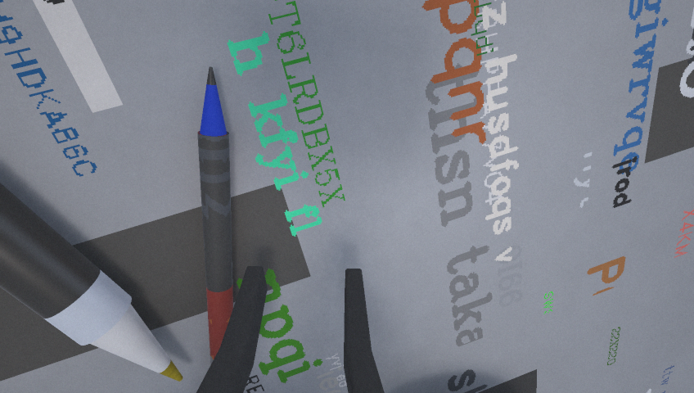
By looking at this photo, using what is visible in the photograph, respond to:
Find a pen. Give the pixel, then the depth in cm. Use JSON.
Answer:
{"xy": [216, 214], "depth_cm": 10.7}

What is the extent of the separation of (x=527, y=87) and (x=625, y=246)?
0.095 metres

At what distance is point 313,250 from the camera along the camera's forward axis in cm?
12.8

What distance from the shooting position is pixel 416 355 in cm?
16.2

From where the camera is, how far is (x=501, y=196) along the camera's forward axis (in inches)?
5.45

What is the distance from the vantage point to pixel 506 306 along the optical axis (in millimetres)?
163

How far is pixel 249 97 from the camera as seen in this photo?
0.104 m

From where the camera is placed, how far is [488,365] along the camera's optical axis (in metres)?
0.176

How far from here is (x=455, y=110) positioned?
0.120m

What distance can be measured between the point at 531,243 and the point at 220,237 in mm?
118

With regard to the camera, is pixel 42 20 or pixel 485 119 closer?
pixel 42 20

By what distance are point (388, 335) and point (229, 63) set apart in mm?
115

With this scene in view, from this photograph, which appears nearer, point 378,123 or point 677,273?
point 378,123

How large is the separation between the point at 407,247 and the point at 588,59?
8.6 cm

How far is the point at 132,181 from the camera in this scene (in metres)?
0.105

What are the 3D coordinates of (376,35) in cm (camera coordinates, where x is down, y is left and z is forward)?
(-4.4, -0.8, 10.5)

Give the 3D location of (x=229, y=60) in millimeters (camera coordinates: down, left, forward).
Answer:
(-35, 30, 99)

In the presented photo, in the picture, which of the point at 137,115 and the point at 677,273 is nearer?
the point at 137,115
